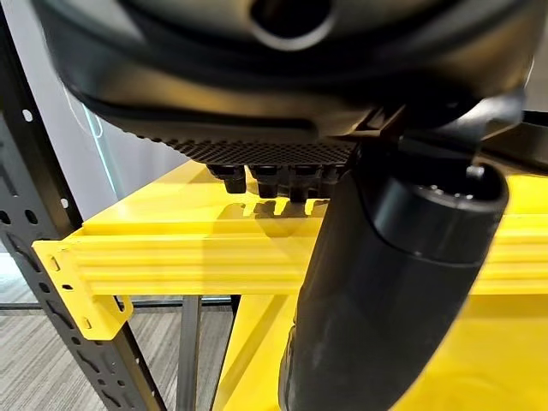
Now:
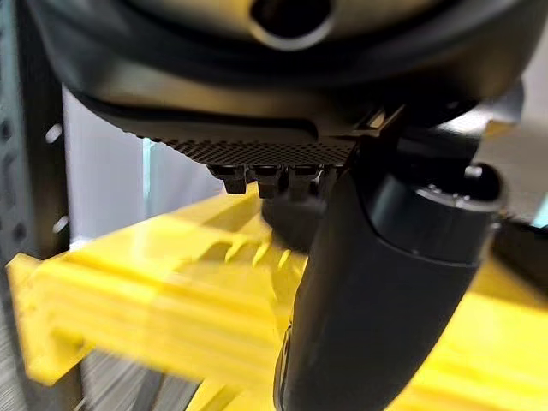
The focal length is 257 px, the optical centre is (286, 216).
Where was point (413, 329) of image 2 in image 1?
on the gripper
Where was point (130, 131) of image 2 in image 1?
on the gripper
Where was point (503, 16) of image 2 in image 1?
on the gripper
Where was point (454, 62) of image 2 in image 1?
on the gripper
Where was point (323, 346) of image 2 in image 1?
on the gripper
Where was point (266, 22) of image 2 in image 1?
on the gripper
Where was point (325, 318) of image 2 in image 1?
on the gripper
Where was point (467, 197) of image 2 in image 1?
on the gripper
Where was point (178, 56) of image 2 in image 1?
on the gripper
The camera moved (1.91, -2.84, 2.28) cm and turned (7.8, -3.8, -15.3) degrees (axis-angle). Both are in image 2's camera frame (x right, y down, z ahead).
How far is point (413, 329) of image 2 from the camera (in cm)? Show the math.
Match in image 1: it moves with the camera, so can't triangulate
Estimated depth: about 6.1 cm
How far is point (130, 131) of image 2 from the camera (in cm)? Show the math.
Match in image 1: it moves with the camera, so can't triangulate
Estimated depth: about 6.7 cm
